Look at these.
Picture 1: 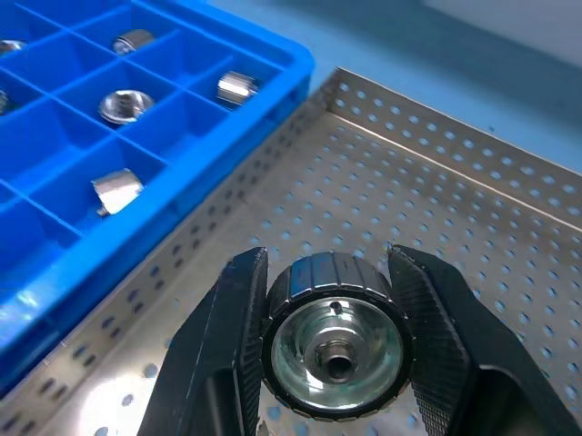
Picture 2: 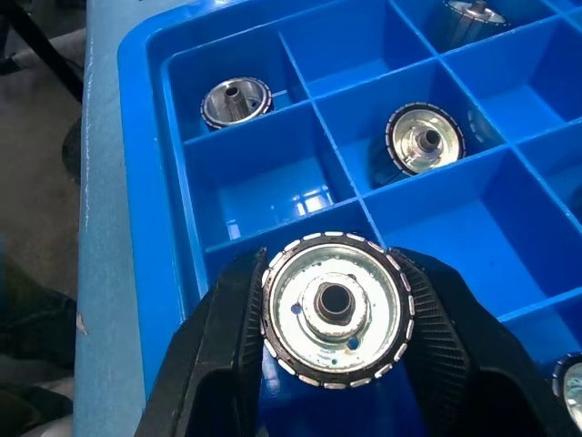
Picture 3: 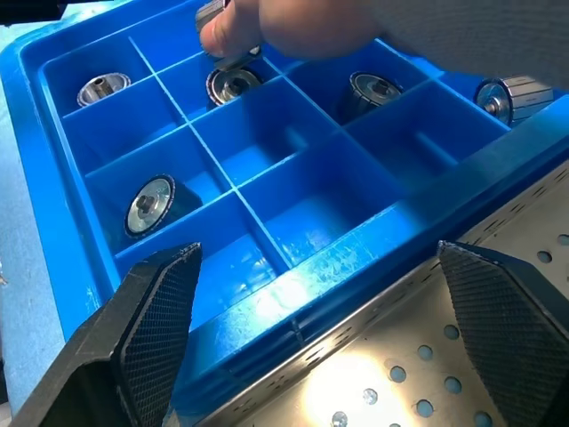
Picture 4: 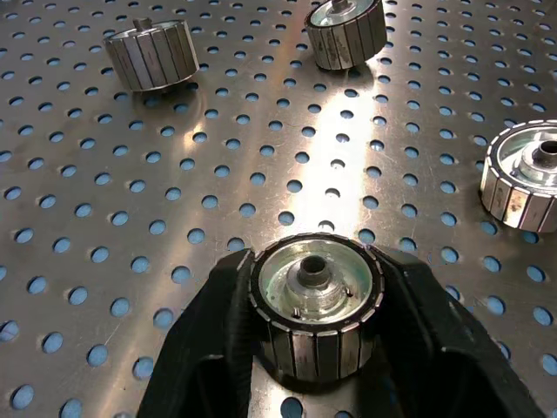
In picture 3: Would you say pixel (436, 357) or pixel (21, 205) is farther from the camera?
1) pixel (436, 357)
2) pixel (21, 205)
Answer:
2)
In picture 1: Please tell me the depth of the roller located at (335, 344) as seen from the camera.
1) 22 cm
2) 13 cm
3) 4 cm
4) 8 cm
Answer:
4)
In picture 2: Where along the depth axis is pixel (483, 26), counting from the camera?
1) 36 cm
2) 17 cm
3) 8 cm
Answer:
2)
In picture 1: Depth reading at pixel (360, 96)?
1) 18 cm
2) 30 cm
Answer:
2)
